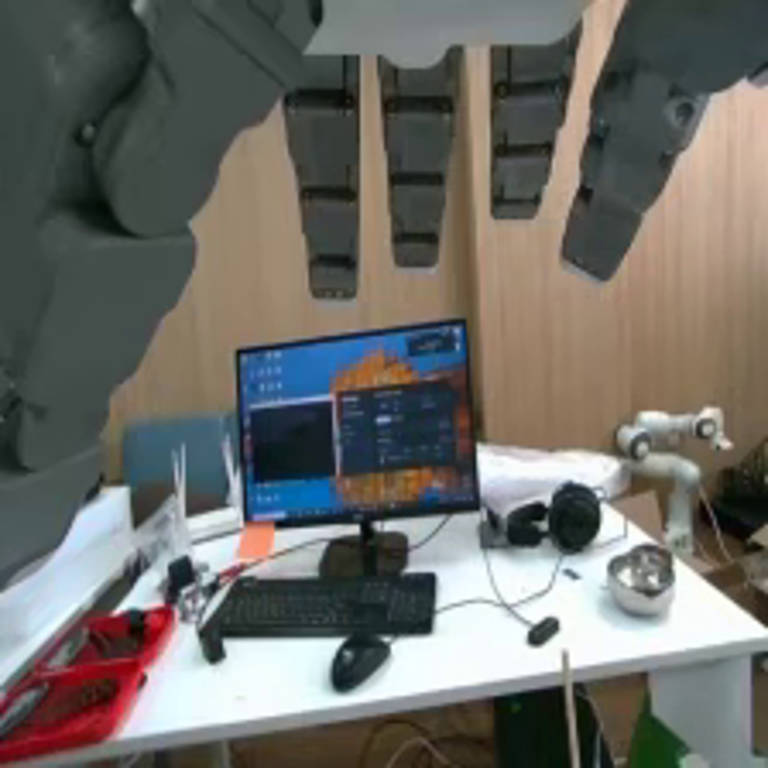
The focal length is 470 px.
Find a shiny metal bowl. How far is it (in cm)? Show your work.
Pixel: (642, 581)
Opposite edges: (608, 581), (673, 581)
Apparent size = 673 - 608 = 65 px
Actual size ~ 11.2 cm
Distance = focal length * actual size / apparent size = 470 * 11.2 / 65 = 81.0 cm
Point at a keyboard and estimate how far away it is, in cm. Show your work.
Pixel: (368, 605)
Opposite edges: (220, 608), (433, 603)
Apparent size = sqrt((433 - 220)**2 + (608 - 603)**2) = 213 px
Actual size ~ 43.1 cm
Distance = focal length * actual size / apparent size = 470 * 43.1 / 213 = 95.1 cm
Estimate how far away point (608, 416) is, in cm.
259.2
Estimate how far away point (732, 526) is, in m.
2.641
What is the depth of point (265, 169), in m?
2.688
